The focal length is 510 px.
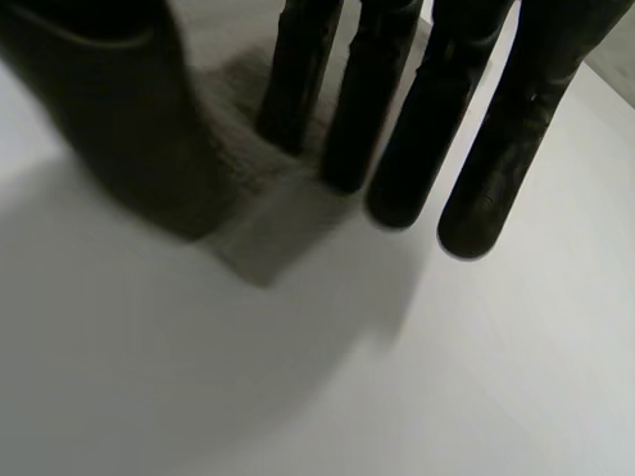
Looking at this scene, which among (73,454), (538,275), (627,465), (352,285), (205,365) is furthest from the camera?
(538,275)

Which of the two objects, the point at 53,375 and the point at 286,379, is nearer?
the point at 53,375

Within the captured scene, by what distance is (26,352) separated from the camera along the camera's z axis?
0.095m

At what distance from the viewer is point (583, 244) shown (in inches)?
10.40

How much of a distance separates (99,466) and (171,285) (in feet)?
0.133

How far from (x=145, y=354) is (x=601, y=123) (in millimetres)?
450

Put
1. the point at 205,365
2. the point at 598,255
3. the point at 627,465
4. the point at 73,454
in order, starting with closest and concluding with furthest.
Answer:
the point at 73,454 → the point at 205,365 → the point at 627,465 → the point at 598,255

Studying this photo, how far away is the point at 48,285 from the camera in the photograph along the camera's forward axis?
102 mm

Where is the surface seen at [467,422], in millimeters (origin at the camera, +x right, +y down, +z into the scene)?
(44, 54, 147)

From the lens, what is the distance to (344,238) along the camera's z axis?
0.524 ft

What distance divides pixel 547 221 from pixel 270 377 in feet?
0.619

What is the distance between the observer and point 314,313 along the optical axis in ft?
0.447

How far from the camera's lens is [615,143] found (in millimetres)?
425

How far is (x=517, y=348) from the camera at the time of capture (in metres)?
0.179

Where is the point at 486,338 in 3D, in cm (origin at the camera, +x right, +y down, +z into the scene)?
(5.8, 3.4, 17.3)

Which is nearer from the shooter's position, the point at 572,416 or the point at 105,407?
the point at 105,407

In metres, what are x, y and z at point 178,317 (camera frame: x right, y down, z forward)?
(-0.031, 0.018, 0.114)

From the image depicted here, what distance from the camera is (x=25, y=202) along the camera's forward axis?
10.8cm

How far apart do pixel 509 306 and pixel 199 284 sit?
4.88 inches

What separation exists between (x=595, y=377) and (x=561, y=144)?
18.9cm

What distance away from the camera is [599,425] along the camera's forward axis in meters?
0.184

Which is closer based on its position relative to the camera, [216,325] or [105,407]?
[105,407]
